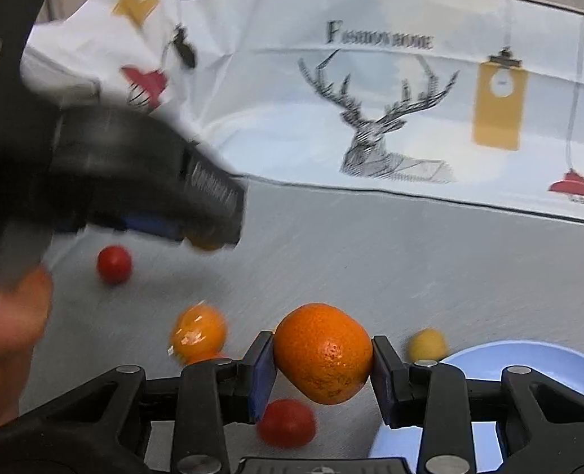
Operator: Which one's further back, point (x=137, y=141) or point (x=423, y=194)?
Robot: I think point (x=423, y=194).
Operator: Check whether the distance from the camera to point (x=239, y=265) is below 0.2 metres. Reply YES or NO.
Robot: NO
Operator: Looking at this photo, what's the depth of point (x=159, y=53)?
Robot: The depth is 0.436 metres.
Operator: For my depth test, please say which of point (x=251, y=242) and point (x=312, y=358) is the farther object.
Robot: Point (x=251, y=242) is deeper.
Operator: What depth does the camera see point (x=230, y=50) at?
Robot: 0.502 metres, roughly.
Operator: Between point (x=159, y=53) and point (x=312, y=358), what's the distance?
Robot: 0.431 metres or so.
Operator: How much distance lies between point (x=137, y=141) and point (x=251, y=242), point to point?
Robot: I'd say 0.265 metres.
